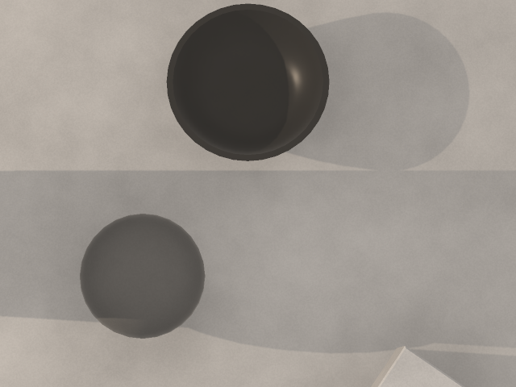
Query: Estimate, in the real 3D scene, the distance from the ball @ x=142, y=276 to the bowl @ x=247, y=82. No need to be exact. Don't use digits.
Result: Five inches
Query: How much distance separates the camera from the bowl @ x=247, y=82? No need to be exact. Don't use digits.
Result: Twenty-one inches
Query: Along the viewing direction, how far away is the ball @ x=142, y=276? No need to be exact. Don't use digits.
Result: Nineteen inches
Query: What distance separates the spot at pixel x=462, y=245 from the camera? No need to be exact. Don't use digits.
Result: Twenty-one inches
